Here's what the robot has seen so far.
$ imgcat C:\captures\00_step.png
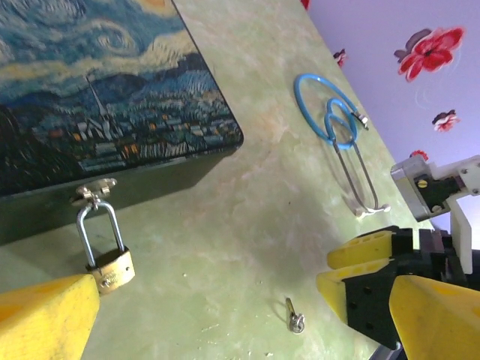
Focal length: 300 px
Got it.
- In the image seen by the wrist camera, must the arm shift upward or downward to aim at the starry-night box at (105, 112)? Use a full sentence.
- In the wrist camera image, pointing straight at the starry-night box at (105, 112) requires the gripper to move up.
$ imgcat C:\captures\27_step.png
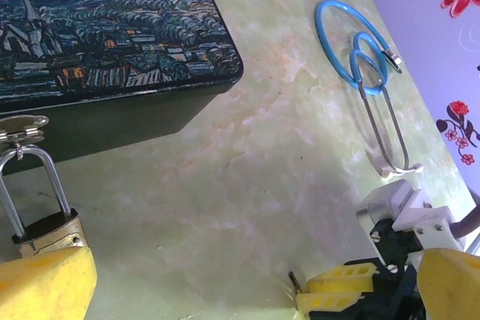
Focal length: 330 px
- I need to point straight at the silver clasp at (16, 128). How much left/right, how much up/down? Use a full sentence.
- The lateral and vertical move bringing the gripper in line with the silver clasp at (16, 128) is 95 mm to the left and 15 mm up.
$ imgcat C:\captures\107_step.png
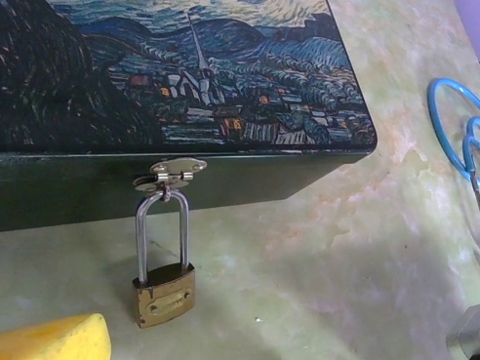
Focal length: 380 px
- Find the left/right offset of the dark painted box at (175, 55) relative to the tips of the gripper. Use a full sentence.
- The horizontal offset in the image from the tool tip to the dark painted box at (175, 55) is 52 mm to the left.
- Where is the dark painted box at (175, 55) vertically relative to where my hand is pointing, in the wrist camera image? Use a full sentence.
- From the hand camera's perspective, the dark painted box at (175, 55) is offset from the gripper centerline by 44 mm up.
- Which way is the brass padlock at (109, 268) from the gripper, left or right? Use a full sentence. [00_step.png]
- Horizontally, the brass padlock at (109, 268) is offset from the gripper to the left.
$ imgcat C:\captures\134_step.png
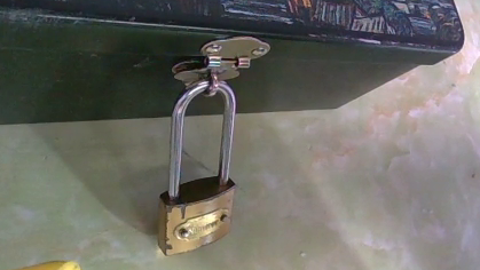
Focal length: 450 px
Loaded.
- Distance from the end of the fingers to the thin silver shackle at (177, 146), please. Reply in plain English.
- Distance from the fingertips to the thin silver shackle at (177, 146): 79 mm.
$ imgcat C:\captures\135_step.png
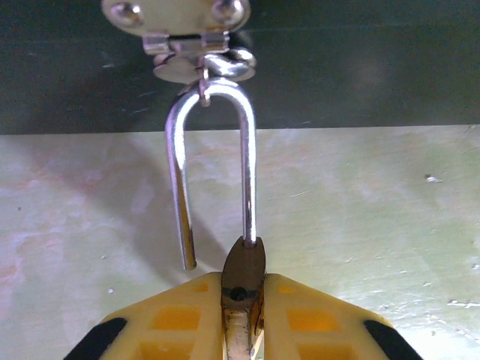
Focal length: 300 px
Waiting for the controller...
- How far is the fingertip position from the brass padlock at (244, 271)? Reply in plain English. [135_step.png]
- Distance from the fingertips to the brass padlock at (244, 271): 9 mm.
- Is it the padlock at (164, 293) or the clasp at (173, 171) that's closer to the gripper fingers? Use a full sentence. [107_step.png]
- Looking at the padlock at (164, 293) and the clasp at (173, 171), the one closer to the robot's fingers is the clasp.
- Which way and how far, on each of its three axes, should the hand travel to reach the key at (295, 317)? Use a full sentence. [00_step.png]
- I can touch the key at (295, 317) with my fingertips by moving 53 mm to the right, 196 mm down and 125 mm forward.
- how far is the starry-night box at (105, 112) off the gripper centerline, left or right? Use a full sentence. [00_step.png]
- With respect to the gripper tips, the lateral displacement of the starry-night box at (105, 112) is 88 mm to the left.
